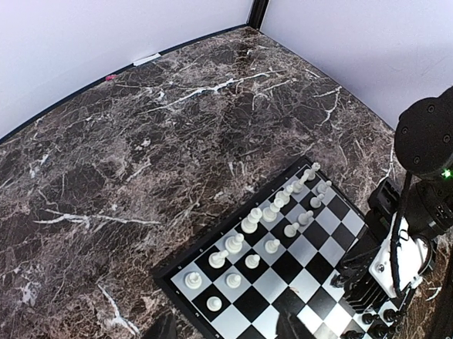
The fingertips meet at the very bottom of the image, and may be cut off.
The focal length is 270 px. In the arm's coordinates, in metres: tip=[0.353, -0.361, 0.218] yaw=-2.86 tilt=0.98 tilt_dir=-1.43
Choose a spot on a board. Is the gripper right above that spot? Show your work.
Board: at (290, 281)
Where the gripper would land: (190, 329)
Gap right in the image ≈ 0.115 m
Gap up in the image ≈ 0.054 m
Image right, in the arm's axes = (cos(yaw), sin(yaw)) = (cos(-2.86), sin(-2.86)) = (-0.961, -0.278)
Image up, in the arm's axes = (-sin(yaw), cos(yaw)) = (0.278, -0.961)
Move = gap right × image right + gap up × image up = 0.115 × (-0.961, -0.278) + 0.054 × (0.278, -0.961) = (-0.096, -0.084) m
Target = tip + move = (0.353, -0.361) + (-0.096, -0.084) = (0.257, -0.445) m
Length of the move = √((-0.096)² + (-0.084)²) = 0.128 m
Lined up (within 0.02 m)? 0.128 ≥ 0.02, so no
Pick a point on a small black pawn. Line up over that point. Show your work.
Small black pawn: at (367, 317)
Where the gripper would land: (190, 329)
Gap right in the image ≈ 0.222 m
Gap up in the image ≈ -0.004 m
Image right, in the arm's axes = (cos(yaw), sin(yaw)) = (cos(-2.86), sin(-2.86)) = (-0.961, -0.278)
Image up, in the arm's axes = (-sin(yaw), cos(yaw)) = (0.278, -0.961)
Move = gap right × image right + gap up × image up = 0.222 × (-0.961, -0.278) + (-0.004) × (0.278, -0.961) = (-0.214, -0.058) m
Target = tip + move = (0.353, -0.361) + (-0.214, -0.058) = (0.139, -0.419) m
Length of the move = √((-0.214)² + (-0.058)²) = 0.222 m
Lined up before moving (within 0.02 m)? 0.222 ≥ 0.02, so no
